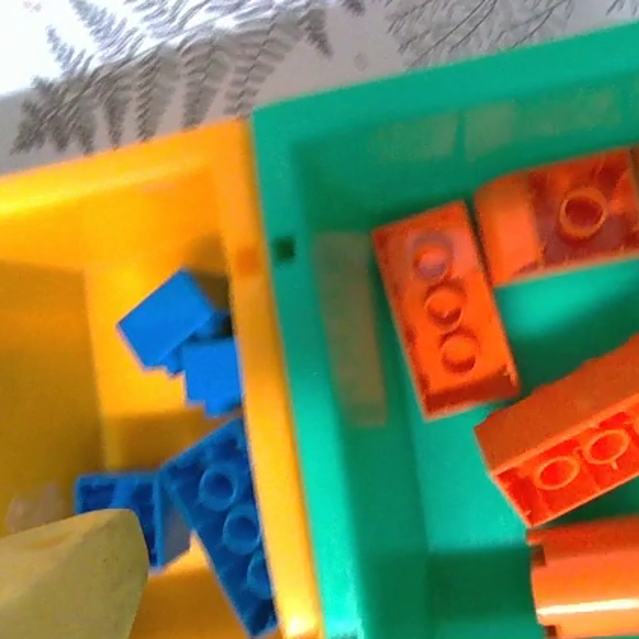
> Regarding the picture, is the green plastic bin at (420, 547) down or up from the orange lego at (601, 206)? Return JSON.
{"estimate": "down"}
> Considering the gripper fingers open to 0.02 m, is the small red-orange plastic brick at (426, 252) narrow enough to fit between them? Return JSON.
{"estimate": false}
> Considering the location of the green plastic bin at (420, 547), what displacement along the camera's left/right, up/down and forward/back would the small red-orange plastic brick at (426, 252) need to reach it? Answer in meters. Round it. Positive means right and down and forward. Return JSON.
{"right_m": 0.00, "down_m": 0.09, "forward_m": -0.01}
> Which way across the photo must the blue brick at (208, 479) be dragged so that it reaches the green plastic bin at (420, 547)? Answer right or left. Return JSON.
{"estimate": "right"}
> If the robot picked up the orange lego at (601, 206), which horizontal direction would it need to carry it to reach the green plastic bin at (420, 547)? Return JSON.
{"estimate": "left"}
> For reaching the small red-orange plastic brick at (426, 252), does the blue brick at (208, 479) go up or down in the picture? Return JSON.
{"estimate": "up"}
